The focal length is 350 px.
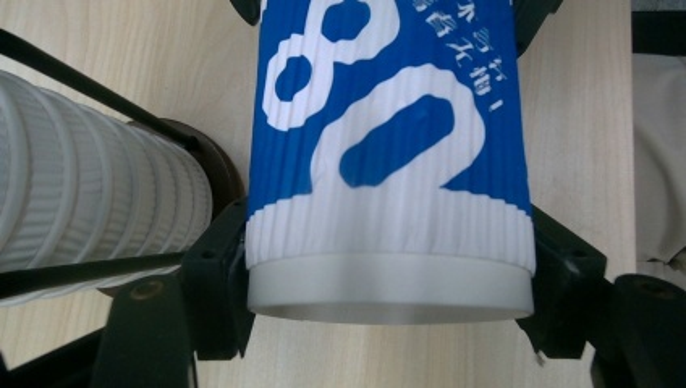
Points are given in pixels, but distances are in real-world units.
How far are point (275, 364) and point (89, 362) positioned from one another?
0.15 meters

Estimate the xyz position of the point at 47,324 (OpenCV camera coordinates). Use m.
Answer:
(-0.180, 0.079, 0.212)

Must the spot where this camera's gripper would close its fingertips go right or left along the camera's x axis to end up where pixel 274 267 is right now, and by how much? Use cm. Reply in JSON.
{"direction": "left", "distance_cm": 2.2}

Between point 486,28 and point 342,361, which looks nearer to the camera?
point 486,28

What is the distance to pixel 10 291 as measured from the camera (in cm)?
9.2

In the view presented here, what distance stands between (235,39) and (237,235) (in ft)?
0.61

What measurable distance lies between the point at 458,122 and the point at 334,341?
16.6 cm

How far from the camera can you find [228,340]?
0.237 feet

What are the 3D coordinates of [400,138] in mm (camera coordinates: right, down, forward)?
(9, -9, 58)

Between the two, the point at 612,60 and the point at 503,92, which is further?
the point at 612,60

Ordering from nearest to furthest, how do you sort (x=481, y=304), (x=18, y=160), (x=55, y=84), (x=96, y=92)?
(x=481, y=304), (x=18, y=160), (x=96, y=92), (x=55, y=84)

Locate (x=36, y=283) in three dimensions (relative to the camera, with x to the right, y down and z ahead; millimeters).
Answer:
(-86, 25, 98)

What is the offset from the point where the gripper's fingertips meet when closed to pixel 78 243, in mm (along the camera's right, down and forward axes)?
(-97, 9, 2)

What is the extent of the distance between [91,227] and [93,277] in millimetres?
17

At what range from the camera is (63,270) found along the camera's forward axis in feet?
0.35

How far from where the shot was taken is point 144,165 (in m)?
0.14

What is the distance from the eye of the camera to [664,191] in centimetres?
26.6

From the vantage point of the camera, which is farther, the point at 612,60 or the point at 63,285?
the point at 612,60

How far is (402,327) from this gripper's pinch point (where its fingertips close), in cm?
10.6

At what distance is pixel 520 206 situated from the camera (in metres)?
0.07

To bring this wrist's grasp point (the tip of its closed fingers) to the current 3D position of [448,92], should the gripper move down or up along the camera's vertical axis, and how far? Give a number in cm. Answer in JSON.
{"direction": "up", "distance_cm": 2.5}

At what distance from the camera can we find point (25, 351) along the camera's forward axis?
0.692 feet

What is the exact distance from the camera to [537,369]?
183mm

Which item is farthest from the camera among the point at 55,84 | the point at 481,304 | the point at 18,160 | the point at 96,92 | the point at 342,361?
the point at 55,84

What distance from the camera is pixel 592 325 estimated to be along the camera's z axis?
6.7cm

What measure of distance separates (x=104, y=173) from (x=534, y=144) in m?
0.21

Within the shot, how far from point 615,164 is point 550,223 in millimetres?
159
